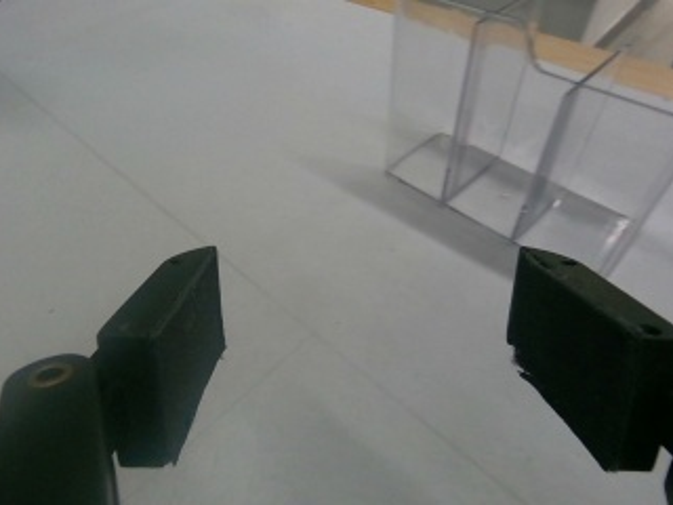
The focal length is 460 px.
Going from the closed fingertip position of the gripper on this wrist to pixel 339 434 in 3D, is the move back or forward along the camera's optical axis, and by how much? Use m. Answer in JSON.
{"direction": "forward", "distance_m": 0.056}

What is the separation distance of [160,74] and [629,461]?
38.9 centimetres

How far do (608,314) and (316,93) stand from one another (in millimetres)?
296

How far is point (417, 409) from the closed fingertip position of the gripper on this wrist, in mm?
86

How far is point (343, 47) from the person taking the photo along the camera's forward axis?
388 mm

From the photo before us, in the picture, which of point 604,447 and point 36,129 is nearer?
point 604,447

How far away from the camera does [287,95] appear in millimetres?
335

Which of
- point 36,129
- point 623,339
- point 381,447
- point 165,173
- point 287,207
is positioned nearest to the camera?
point 623,339

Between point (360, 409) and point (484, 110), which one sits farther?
point (484, 110)

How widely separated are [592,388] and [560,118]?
135mm

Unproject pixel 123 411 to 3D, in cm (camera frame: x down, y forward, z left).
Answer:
(2.4, 6.9, 3.2)

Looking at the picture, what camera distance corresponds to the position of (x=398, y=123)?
0.257 metres

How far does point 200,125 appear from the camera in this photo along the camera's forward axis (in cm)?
31.2

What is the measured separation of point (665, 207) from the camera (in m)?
0.248

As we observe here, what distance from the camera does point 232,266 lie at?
0.225 meters

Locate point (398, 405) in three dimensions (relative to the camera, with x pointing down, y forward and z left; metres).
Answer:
(0.059, 0.177, -0.024)

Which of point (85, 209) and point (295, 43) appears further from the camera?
point (295, 43)

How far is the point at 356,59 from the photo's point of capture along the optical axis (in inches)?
14.62

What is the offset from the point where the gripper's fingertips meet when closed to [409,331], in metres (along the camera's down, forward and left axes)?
(0.028, 0.086, -0.025)

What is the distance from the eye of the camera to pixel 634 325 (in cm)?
7.1

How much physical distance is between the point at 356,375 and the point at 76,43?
1.344 ft

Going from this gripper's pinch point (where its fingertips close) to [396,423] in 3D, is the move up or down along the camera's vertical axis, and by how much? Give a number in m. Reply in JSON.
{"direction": "down", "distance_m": 0.058}

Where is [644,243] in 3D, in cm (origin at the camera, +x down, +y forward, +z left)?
(-0.5, 23.1, -15.4)

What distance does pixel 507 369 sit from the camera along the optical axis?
186 millimetres

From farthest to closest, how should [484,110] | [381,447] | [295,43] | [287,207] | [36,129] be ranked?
1. [295,43]
2. [36,129]
3. [287,207]
4. [484,110]
5. [381,447]

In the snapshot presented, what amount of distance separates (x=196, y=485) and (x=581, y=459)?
0.445 feet

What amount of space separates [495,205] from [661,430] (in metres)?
0.190
